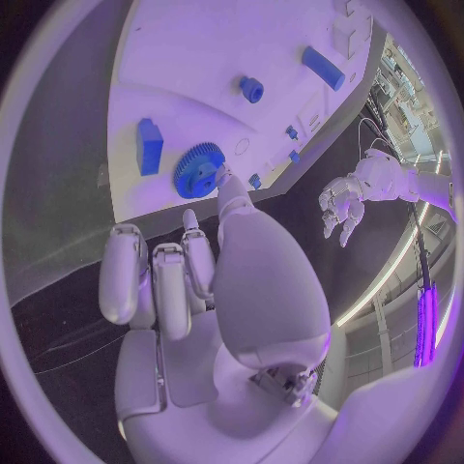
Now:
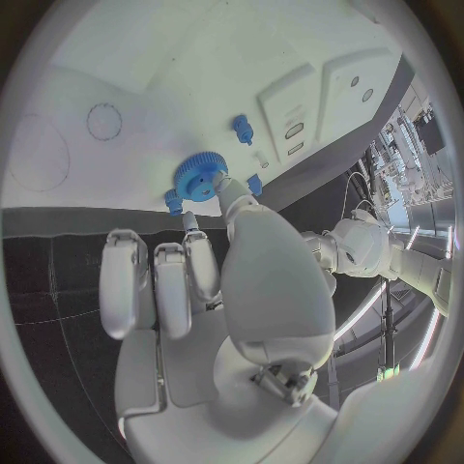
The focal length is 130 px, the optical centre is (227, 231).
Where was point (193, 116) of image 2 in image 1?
[273, 132]
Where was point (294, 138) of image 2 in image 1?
[314, 121]
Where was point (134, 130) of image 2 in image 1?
[250, 145]
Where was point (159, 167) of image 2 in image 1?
[253, 161]
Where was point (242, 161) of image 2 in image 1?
[288, 144]
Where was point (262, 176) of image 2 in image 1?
[297, 148]
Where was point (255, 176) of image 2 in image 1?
[293, 150]
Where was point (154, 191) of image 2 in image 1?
[245, 176]
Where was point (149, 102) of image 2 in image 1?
[259, 132]
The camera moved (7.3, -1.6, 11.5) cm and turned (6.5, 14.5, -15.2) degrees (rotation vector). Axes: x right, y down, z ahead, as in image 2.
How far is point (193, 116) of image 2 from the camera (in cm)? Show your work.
Same point in image 1: (273, 132)
Lens distortion: too large to triangulate
Estimated depth ≈ 7.8 cm
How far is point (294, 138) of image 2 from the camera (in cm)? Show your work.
Same point in image 1: (314, 121)
Lens distortion: too large to triangulate
Estimated depth ≈ 13.0 cm
